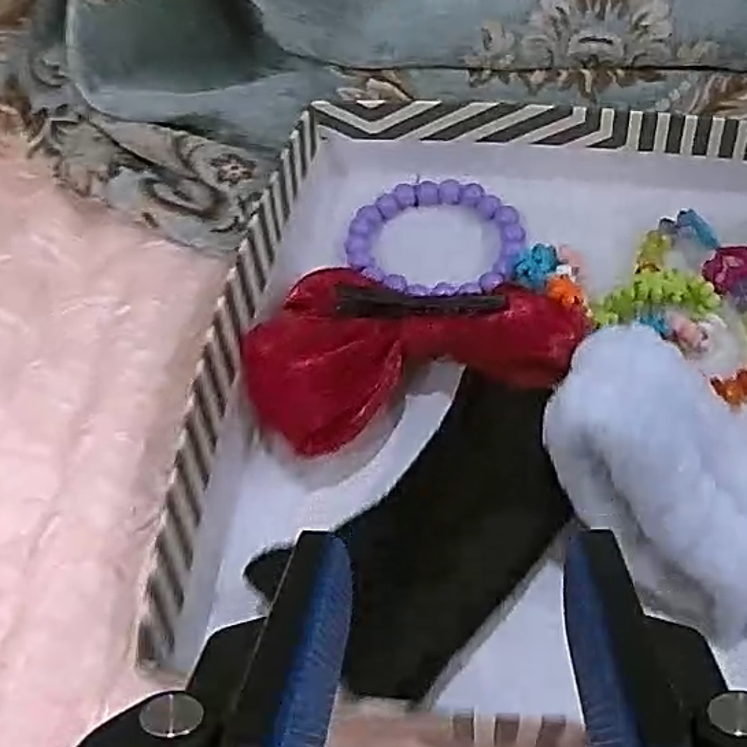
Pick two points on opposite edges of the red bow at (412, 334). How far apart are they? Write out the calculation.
Physical size ≈ 9.8 cm
Edge pixels: (246, 384), (543, 296)
Apparent size = √((543 - 246)² + (384 - 296)²) = 310 px
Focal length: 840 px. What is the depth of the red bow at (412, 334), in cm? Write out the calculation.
Depth = focal length · physical size / apparent size = 840 · 9.8 / 310 = 26.6 cm
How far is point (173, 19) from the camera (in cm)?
34.8
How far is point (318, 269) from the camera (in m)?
0.303
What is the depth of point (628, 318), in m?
0.288
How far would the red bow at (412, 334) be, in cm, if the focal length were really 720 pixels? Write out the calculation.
Depth = focal length · physical size / apparent size = 720 · 9.8 / 310 = 22.8 cm
